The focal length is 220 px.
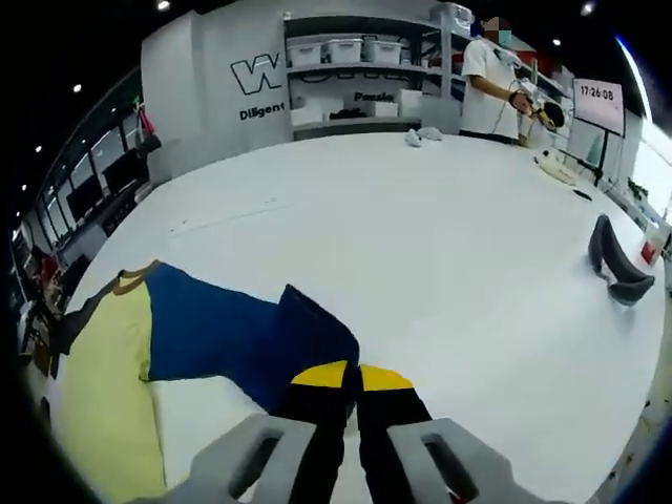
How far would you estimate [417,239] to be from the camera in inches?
10.89

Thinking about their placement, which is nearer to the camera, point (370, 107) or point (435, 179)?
point (435, 179)

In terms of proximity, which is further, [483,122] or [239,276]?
[483,122]

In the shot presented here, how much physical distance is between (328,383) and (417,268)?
18.3 cm

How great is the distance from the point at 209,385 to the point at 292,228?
23.7 cm

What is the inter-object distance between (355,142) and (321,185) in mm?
414

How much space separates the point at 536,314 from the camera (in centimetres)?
17.3

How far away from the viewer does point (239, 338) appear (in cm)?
18.3

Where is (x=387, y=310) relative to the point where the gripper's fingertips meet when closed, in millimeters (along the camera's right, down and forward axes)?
(26, -11, 75)

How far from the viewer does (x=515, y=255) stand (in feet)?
0.795

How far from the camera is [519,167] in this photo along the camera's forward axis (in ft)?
1.831

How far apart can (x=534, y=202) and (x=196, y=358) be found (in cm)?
65.2

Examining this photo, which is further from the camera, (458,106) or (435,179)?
(458,106)

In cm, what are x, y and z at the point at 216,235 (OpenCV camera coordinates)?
(-22.1, -4.6, 32.3)

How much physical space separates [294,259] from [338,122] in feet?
6.025

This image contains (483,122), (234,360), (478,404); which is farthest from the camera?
(483,122)

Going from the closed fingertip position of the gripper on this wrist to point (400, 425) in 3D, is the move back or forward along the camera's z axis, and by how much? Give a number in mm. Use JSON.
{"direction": "back", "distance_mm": 73}

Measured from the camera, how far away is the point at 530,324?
0.543 feet

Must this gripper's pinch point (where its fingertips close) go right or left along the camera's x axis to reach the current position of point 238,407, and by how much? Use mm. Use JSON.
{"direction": "left", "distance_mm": 101}

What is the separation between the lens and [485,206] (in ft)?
1.113

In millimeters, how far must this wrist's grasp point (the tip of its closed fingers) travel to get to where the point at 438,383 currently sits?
73

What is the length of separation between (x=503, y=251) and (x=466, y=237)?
0.058 m

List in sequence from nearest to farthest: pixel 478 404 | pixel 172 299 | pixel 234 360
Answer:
pixel 478 404 < pixel 234 360 < pixel 172 299

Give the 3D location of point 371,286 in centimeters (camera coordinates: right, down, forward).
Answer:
(2.3, 2.4, 22.6)

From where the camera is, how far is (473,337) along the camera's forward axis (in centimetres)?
17.0

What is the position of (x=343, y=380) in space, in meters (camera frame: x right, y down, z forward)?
(-0.002, 0.053, 0.090)

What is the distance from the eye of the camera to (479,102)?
795 mm
